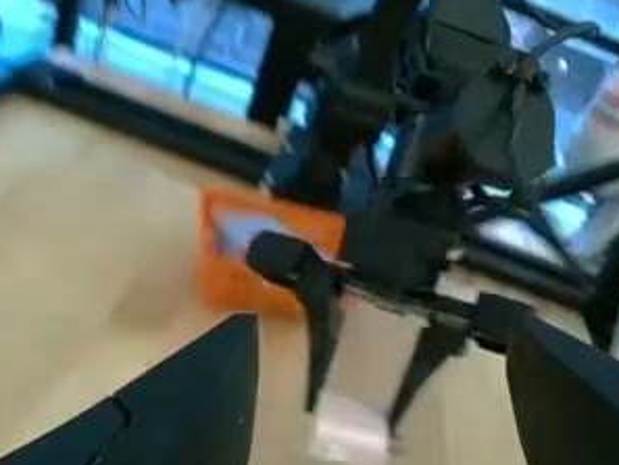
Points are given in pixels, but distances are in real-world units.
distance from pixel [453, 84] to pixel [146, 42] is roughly ninety-seven inches
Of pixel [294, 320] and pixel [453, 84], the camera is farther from pixel [294, 320].
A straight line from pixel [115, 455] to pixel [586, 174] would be thirty inches long.
